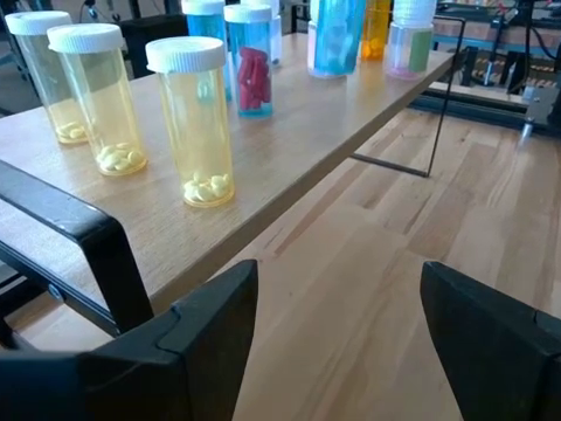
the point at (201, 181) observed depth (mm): 157
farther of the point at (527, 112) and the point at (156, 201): point at (527, 112)
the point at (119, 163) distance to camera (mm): 185
